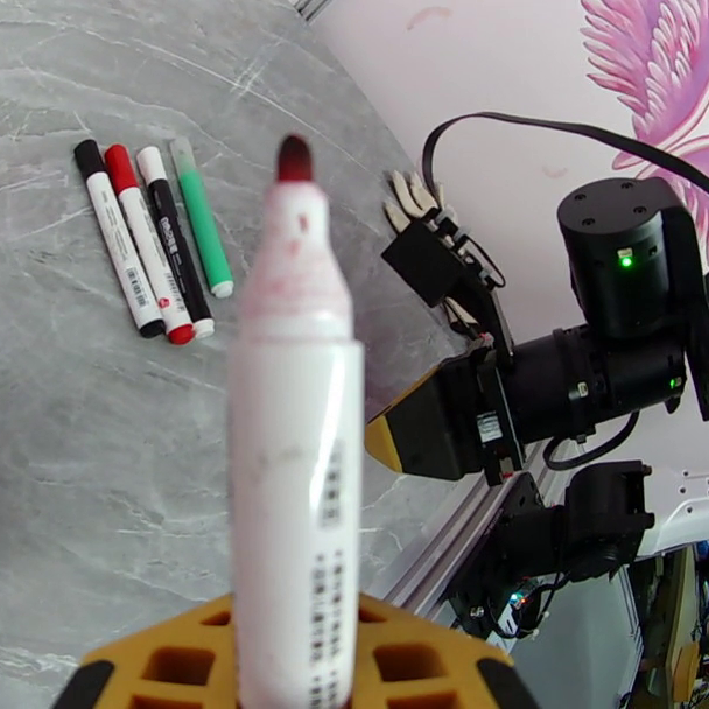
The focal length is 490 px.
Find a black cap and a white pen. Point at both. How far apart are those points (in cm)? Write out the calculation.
Black cap: pixel (86, 153), depth ≈ 27.5 cm
White pen: pixel (297, 356), depth ≈ 4.8 cm
Offset in the image plane ≈ 19.6 cm
Depth offset = 27.5 − 4.8 = 22.7 cm
Total distance = √(offset in the image plane² + depth offset²) = √(19.6² + 22.7²) = 30.0 cm
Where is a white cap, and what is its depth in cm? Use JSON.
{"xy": [148, 159], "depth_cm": 30.5}
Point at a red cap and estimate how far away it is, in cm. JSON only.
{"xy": [116, 156], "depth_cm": 28.6}
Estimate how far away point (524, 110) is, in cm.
53.0
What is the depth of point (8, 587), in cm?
17.8
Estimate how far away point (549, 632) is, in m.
0.421
